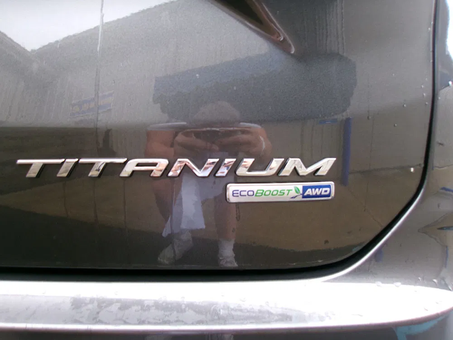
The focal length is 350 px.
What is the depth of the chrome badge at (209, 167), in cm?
33.6
